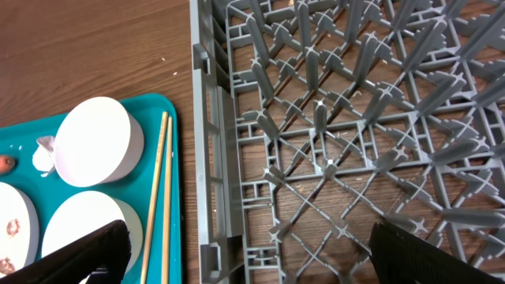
depth of the white bowl at (99, 140)
No need to be exact.
Answer:
36 cm.
How wide is the white bowl at (99, 140), for grasping purposes? No need to be exact.
Answer:
roughly 12 cm
